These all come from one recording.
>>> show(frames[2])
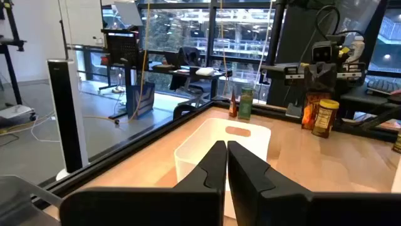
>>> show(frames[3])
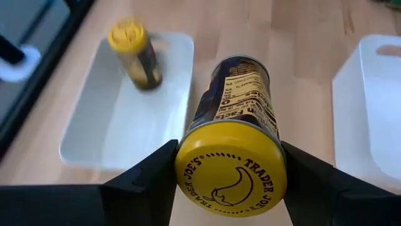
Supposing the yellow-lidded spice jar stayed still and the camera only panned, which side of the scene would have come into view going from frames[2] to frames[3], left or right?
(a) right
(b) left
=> (a) right
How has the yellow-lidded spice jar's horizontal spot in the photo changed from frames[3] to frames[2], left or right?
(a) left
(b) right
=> (b) right
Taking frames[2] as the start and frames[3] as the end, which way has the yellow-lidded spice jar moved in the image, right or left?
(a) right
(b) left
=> (b) left
